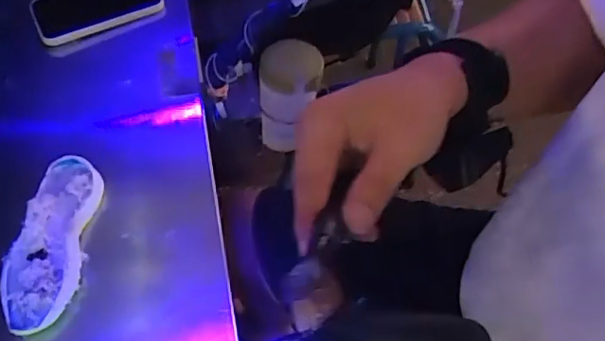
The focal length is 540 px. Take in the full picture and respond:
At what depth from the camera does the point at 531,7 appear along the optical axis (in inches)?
16.84

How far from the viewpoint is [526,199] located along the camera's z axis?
1.331 ft

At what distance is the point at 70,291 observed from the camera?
1.486ft

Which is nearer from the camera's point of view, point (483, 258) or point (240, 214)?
point (483, 258)

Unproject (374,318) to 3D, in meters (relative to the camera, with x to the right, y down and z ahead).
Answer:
(0.030, 0.066, 0.243)

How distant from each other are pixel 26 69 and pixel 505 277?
552mm

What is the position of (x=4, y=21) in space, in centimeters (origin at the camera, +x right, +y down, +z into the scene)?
(-38.0, -19.0, 65.3)

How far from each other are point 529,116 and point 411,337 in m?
0.281

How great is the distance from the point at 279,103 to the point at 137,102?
0.637ft

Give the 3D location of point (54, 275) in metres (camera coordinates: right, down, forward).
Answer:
(-0.223, 0.094, 0.456)

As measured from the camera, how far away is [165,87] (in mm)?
592

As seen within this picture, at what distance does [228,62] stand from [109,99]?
21.9 cm

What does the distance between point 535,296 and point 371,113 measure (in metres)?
0.175

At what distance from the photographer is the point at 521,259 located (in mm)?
406

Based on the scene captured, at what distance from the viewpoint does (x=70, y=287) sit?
45.5cm

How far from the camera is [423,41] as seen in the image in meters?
1.005

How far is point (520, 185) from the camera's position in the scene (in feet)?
1.362

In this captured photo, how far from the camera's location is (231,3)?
40.79 inches

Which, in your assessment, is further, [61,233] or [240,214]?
[240,214]
